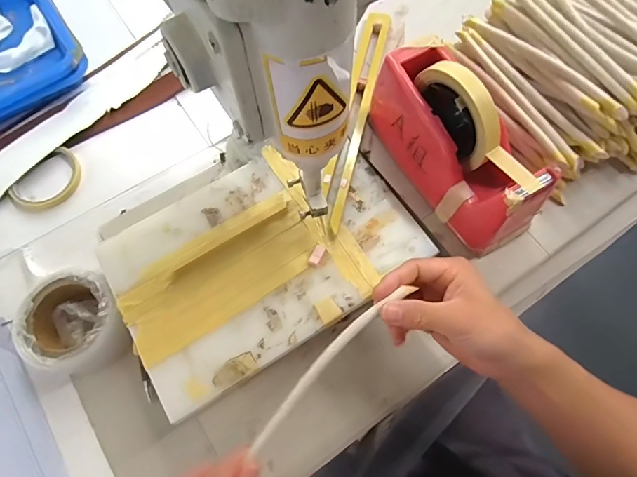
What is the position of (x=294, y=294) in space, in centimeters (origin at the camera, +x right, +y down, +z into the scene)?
(-2.4, 5.5, 40.0)

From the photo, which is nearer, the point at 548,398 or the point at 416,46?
the point at 548,398

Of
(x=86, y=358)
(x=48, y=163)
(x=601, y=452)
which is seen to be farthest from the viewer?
(x=48, y=163)

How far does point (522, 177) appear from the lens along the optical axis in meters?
0.342

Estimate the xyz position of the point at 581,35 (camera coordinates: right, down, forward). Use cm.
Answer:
(25.3, -19.5, 39.2)

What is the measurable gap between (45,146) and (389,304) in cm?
48.1

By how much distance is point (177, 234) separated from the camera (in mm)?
425

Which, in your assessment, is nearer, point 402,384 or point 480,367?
point 480,367

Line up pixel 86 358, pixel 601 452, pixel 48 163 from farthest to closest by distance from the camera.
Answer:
1. pixel 48 163
2. pixel 86 358
3. pixel 601 452

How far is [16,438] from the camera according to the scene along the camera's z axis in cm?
40.7

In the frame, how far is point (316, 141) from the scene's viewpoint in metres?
0.276

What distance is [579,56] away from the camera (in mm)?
388

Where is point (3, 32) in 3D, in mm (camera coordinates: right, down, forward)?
(-447, -292, 578)

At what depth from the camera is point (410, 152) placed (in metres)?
0.410

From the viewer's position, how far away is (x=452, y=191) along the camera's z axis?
1.260 ft

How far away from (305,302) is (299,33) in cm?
26.0

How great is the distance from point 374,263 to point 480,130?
6.15 inches

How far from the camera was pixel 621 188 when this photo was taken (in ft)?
1.404

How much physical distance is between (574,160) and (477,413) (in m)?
0.385

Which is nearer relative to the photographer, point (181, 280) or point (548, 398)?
point (548, 398)

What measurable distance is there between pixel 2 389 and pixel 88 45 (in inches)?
20.72

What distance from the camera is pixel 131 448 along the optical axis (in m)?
0.405

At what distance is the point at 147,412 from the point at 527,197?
41.3 cm
